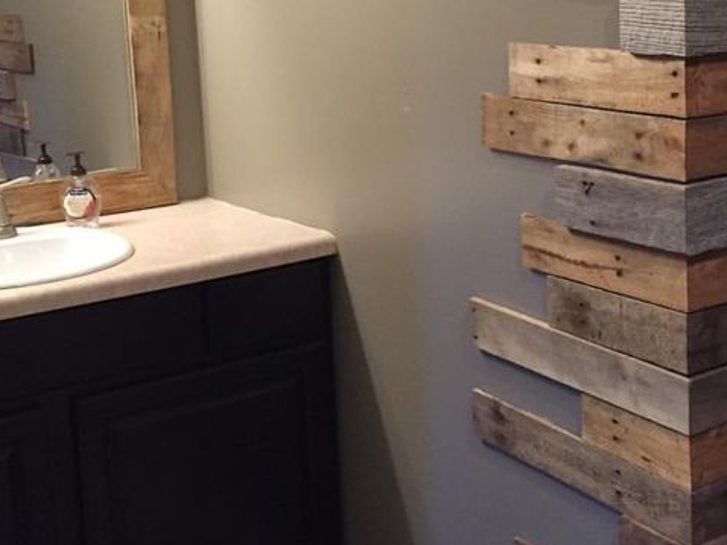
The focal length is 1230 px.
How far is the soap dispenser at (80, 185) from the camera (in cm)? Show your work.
Edge pixels: (80, 153), (80, 225)
True size ≈ 15.7 cm
Size in the image = 225 - 153 = 72 px
Depth = focal length × true size / size in the image = 1230 × 15.7 / 72 = 268.2 cm
